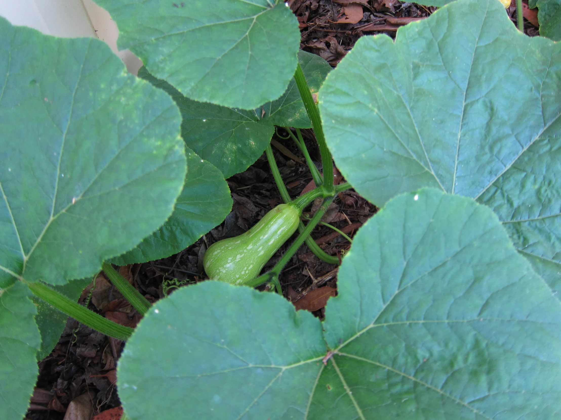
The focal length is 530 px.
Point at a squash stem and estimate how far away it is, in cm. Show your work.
Position in the image: (315, 126)
Endpoints: (297, 64), (332, 189)
Span in pixels = √((332 - 297)² + (189 - 64)²) = 130 px
True span ≈ 14.8 cm
Distance = focal length · true span / span in pixels = 530 · 14.8 / 130 = 60.3 cm
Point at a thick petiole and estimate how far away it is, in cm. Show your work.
Position in the image: (79, 312)
Endpoints: (27, 284), (128, 337)
Span in pixels = √((128 - 27)² + (337 - 284)²) = 114 px
True span ≈ 11.0 cm
Distance = focal length · true span / span in pixels = 530 · 11.0 / 114 = 51.1 cm
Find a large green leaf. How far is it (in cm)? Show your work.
Position in the image: (241, 125)
Endpoints: (184, 138), (330, 69)
Span in pixels = √((330 - 184)² + (138 - 69)²) = 161 px
True span ≈ 20.8 cm
Distance = focal length · true span / span in pixels = 530 · 20.8 / 161 = 68.5 cm
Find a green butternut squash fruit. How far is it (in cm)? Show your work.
Position in the image: (251, 246)
Endpoints: (209, 276), (299, 211)
Span in pixels = √((299 - 209)² + (276 - 211)²) = 111 px
True span ≈ 14.6 cm
Distance = focal length · true span / span in pixels = 530 · 14.6 / 111 = 69.7 cm
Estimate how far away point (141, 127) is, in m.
0.451
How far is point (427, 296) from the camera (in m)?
0.455
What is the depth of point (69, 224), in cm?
46.7
